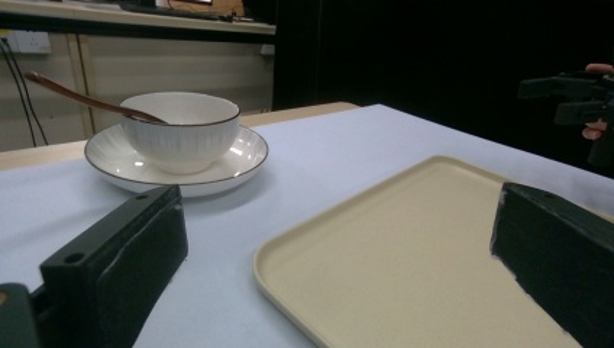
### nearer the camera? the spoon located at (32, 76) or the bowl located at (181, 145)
spoon

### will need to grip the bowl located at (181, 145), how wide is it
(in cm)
10.1

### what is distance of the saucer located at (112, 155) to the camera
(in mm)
325

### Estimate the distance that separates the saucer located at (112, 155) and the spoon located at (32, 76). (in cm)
13.5

